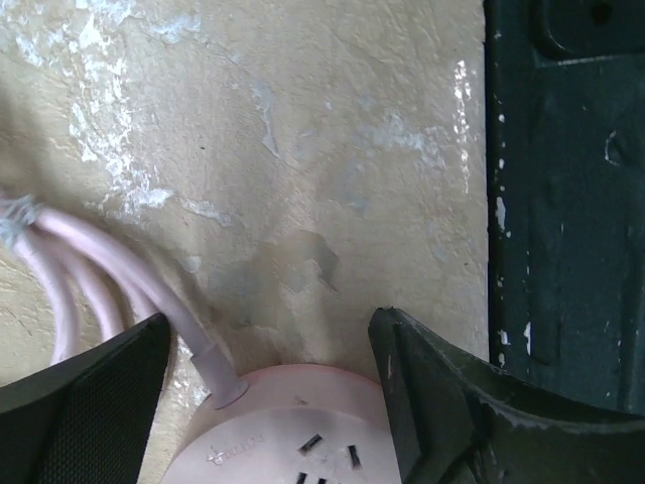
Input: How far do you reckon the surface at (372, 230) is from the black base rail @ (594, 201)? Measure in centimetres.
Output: 7.1 centimeters
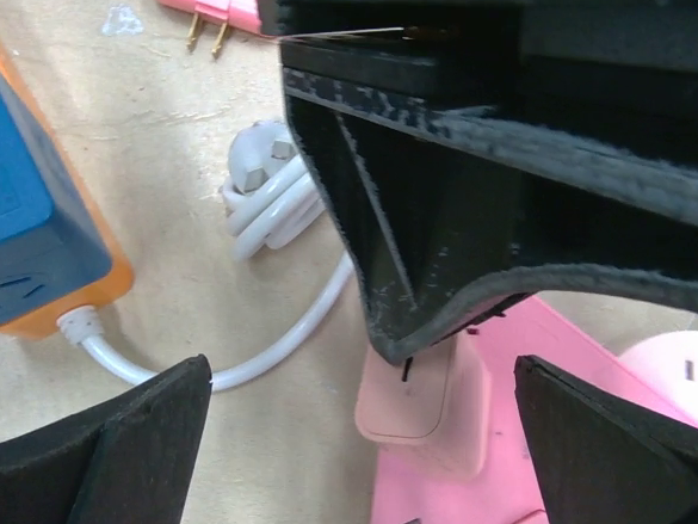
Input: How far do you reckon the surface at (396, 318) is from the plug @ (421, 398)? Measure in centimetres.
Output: 2.9 centimeters
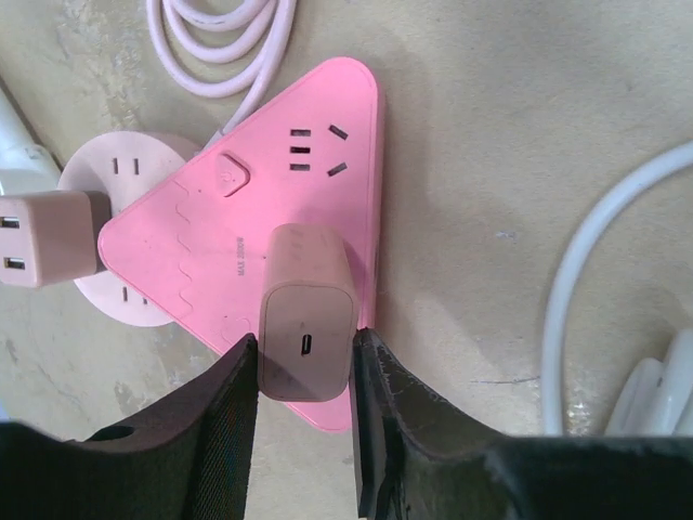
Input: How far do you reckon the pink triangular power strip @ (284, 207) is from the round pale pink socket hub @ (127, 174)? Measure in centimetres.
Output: 10.3 centimeters
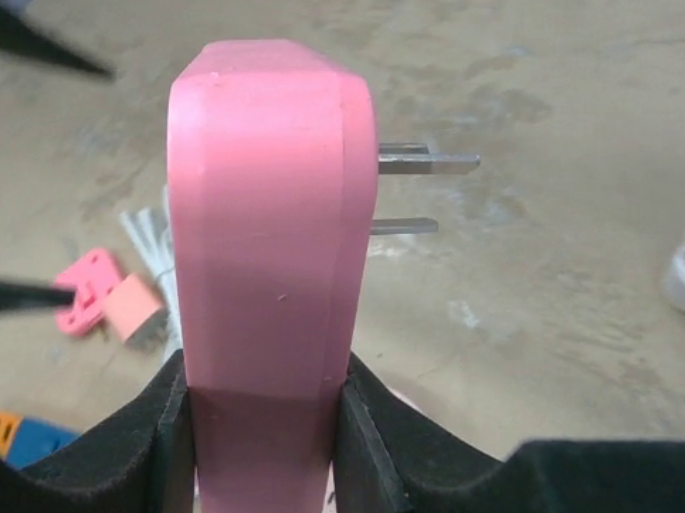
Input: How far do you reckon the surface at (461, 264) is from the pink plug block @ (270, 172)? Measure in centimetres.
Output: 36.2 centimeters
